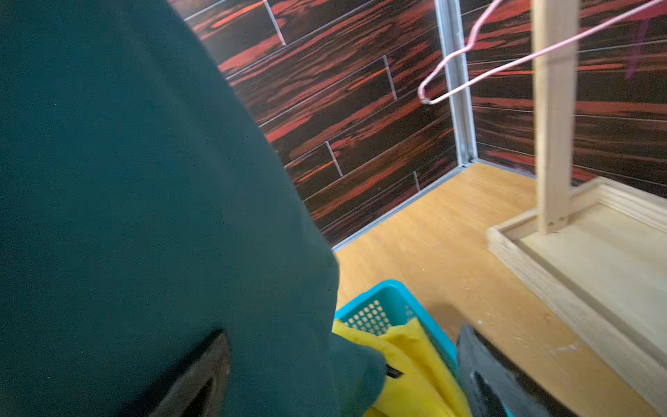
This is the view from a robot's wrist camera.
The side of the gripper that the freed yellow shorts at column 407, row 364 is on is the right.
Ignoring sideways offset, the freed yellow shorts at column 407, row 364 are ahead of the fingertips along the tool axis by 112 millimeters.
